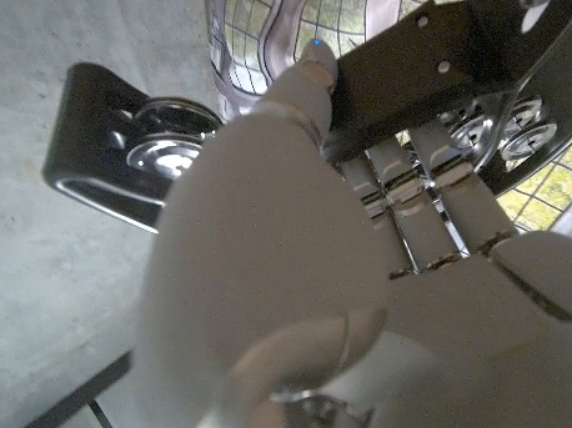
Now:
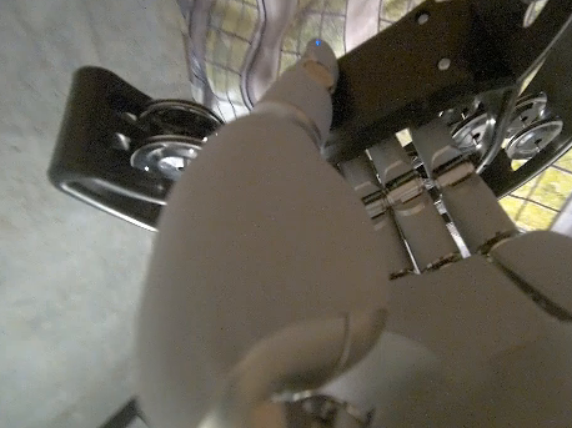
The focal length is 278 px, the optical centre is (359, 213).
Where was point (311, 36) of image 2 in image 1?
[331, 8]
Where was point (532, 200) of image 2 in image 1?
[537, 197]
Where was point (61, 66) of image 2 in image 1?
[85, 17]
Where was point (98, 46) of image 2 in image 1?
out of view
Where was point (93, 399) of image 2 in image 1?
[106, 338]
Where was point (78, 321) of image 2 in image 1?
[94, 265]
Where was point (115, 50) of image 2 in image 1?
[137, 3]
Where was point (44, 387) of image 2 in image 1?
[63, 321]
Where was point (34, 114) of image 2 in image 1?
[58, 62]
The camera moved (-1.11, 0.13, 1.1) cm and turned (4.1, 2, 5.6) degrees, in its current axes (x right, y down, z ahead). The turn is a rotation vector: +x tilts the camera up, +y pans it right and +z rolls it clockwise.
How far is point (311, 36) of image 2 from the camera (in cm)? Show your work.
In image 1: (331, 8)
Lens distortion: small, but non-square pixels can throw off triangulation
Depth ≈ 53.5 cm
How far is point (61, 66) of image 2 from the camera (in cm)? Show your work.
In image 1: (85, 17)
Lens distortion: small, but non-square pixels can throw off triangulation
Depth ≈ 66.2 cm
